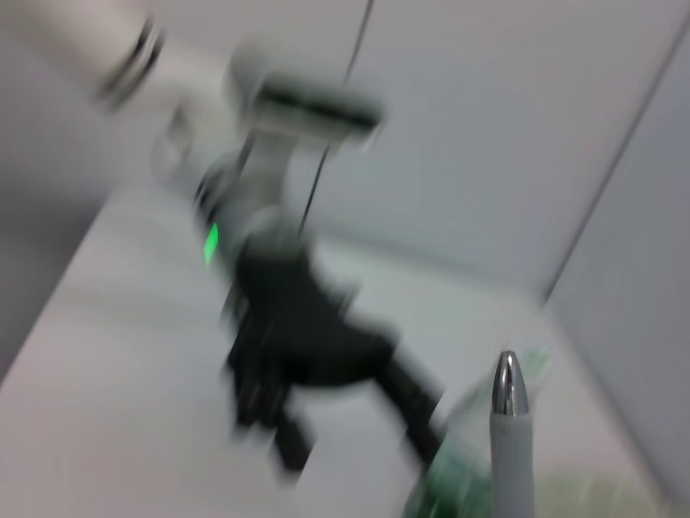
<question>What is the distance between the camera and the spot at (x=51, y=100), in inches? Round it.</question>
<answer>29 inches</answer>
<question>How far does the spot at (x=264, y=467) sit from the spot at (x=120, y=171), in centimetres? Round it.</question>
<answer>44 centimetres</answer>
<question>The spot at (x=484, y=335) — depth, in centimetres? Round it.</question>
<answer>85 centimetres</answer>
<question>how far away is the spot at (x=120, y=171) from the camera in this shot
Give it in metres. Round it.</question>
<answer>0.80 metres</answer>
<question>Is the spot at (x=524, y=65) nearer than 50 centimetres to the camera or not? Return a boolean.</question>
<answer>false</answer>
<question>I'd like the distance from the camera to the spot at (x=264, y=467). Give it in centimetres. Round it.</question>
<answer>53 centimetres</answer>
